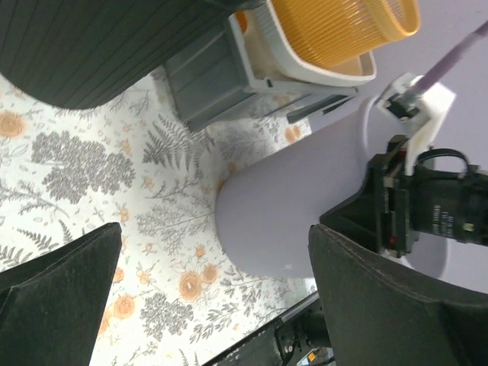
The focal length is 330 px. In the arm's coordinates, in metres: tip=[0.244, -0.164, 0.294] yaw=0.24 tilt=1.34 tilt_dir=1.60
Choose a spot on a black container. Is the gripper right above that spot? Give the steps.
Black container: pixel (73, 49)
Going straight down, the gripper lands at: (36, 278)
Error right in the picture: about -0.043 m, after correcting for the viewing angle (in raw pixels, the point is right of the landing spot)
Error up in the picture: about 0.188 m
Picture right, in the arm's axes = (cos(yaw), sin(yaw)) = (cos(0.24), sin(0.24)) = (0.971, 0.238)
Picture up, in the arm's axes = (-sin(yaw), cos(yaw)) = (-0.238, 0.971)
Move = error right * picture right + error up * picture up = -0.043 * (0.971, 0.238) + 0.188 * (-0.238, 0.971) = (-0.086, 0.172) m
New position = tip + move = (0.244, -0.164) + (-0.086, 0.172) = (0.158, 0.008) m
Length of the move = sqrt((-0.086)^2 + 0.172^2) = 0.192 m
Lined up (within 0.02 m)? 0.192 >= 0.02, so no
